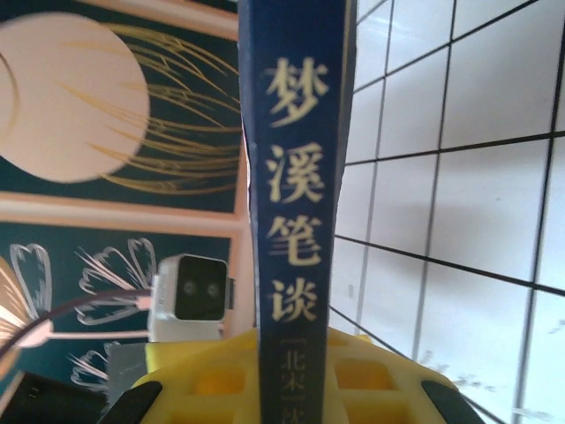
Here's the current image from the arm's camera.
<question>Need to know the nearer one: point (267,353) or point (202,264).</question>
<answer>Point (267,353)</answer>
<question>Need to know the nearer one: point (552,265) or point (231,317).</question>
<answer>Point (552,265)</answer>
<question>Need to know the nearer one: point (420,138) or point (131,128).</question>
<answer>Point (420,138)</answer>
